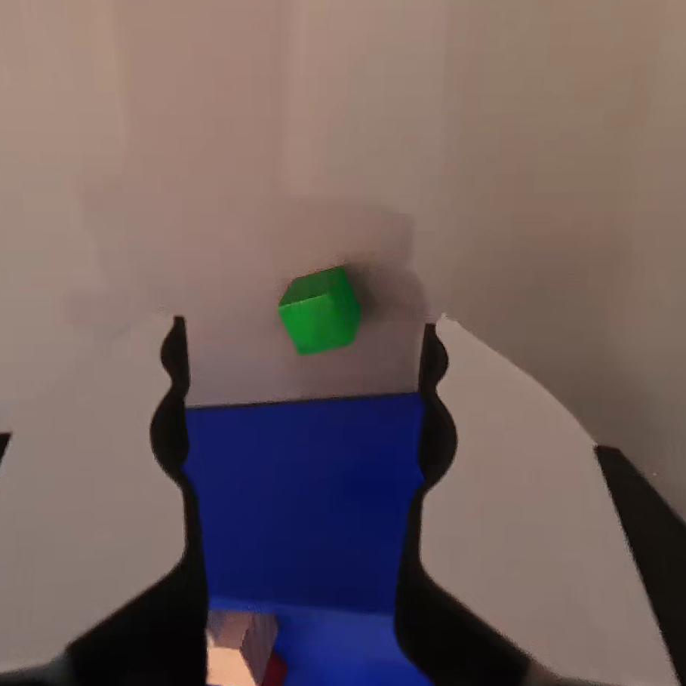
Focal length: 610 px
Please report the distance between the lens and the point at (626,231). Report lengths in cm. 19 cm.
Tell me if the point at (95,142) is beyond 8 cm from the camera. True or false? True.
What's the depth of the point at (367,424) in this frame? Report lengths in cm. 22 cm.
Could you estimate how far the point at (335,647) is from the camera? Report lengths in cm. 34 cm.
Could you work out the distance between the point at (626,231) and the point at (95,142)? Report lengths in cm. 17 cm.
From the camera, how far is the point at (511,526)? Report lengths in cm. 8 cm.
